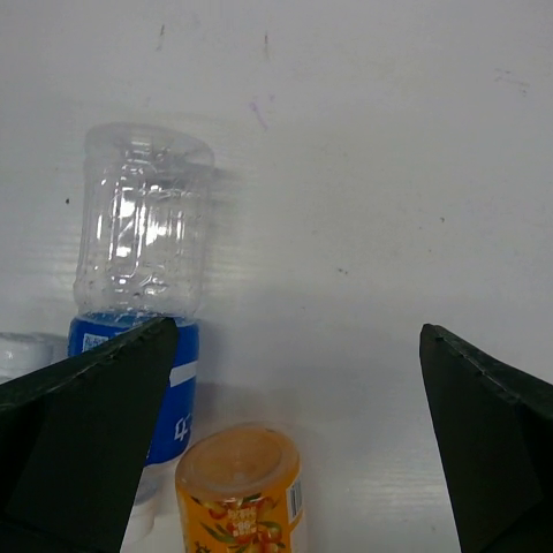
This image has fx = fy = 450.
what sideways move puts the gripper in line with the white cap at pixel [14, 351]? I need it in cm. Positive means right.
-13.6
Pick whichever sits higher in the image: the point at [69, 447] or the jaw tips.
the jaw tips
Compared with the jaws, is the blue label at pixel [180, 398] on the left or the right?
left
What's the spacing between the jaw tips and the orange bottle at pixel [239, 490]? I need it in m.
0.104
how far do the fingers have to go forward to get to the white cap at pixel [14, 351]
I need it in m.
0.026
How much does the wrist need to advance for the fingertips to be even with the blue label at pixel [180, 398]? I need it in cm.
1.4
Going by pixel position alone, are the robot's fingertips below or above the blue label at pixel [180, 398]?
above
